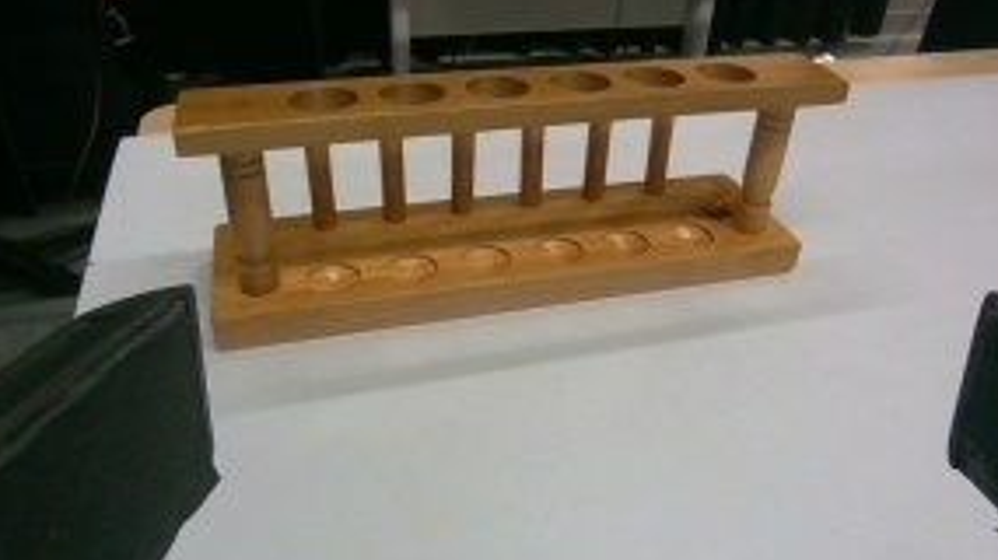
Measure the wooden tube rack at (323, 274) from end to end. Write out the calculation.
Real size ≈ 21.4 cm
Edges: (229, 217), (780, 162)
Size in pixels = √((780 - 229)² + (217 - 162)²) = 554 px
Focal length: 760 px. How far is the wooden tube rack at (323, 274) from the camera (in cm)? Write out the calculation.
Depth = focal length × real size / size in pixels = 760 × 21.4 / 554 = 29.4 cm
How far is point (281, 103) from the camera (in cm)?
24.7
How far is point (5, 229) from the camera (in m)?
1.361
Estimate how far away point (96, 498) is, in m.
0.068
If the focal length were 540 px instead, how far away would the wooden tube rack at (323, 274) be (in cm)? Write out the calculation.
Depth = focal length × real size / size in pixels = 540 × 21.4 / 554 = 20.9 cm
